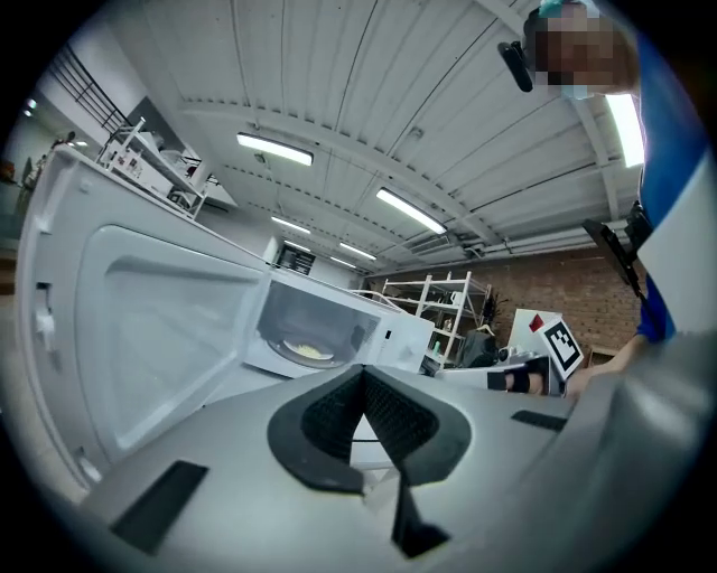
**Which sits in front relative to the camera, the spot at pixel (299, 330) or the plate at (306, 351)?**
plate at (306, 351)

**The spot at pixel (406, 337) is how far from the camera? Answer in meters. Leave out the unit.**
0.394

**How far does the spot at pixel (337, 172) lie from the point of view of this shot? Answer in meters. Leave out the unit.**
2.495

